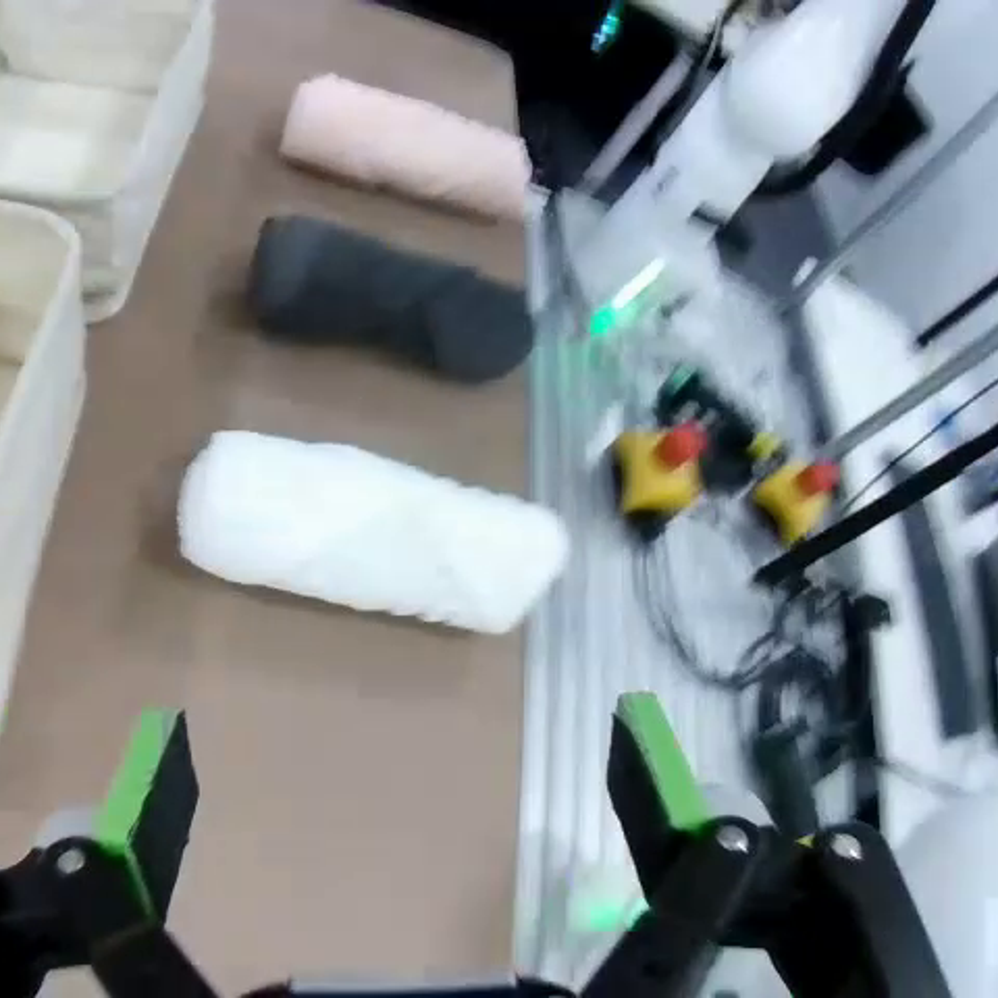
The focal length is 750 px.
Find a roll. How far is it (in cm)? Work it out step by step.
Location: (342, 524)
Edges: (181, 489), (557, 572)
Apparent size = sqrt((557 - 181)**2 + (572 - 489)**2) = 385 px
Actual size ~ 22.1 cm
Depth = focal length * actual size / apparent size = 750 * 22.1 / 385 = 43.1 cm
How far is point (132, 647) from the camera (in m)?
0.406
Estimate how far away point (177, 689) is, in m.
0.405
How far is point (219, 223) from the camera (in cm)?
55.1
